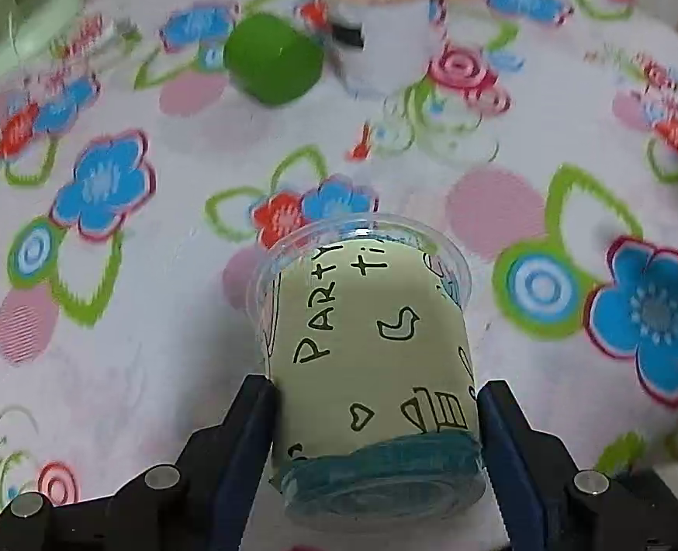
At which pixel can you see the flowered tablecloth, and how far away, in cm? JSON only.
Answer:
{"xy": [150, 342], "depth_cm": 23.6}

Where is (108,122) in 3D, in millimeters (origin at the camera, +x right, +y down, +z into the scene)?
(-177, -115, 321)

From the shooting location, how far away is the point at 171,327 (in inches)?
9.39

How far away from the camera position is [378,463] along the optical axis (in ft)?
0.313

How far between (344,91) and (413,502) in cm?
26.3

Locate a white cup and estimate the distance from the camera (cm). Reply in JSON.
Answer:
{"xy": [383, 25], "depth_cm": 24.7}

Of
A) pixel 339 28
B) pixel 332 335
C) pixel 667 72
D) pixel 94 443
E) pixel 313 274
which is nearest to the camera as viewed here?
pixel 332 335

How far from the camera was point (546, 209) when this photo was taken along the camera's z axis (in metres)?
0.243

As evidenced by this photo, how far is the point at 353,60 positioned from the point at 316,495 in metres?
0.252

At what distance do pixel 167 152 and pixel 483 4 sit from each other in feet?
0.908

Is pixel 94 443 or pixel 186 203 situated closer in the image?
pixel 94 443

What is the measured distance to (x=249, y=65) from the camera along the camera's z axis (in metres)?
0.274

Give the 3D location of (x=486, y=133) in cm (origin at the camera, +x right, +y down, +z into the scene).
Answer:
(8.9, -8.6, 27.2)

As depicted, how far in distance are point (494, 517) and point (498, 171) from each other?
0.604ft

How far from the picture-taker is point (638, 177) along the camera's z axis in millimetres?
246

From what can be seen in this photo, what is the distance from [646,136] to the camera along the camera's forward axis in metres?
0.259

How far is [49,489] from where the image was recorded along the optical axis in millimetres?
203

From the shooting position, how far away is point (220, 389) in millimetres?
220

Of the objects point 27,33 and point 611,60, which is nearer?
point 611,60
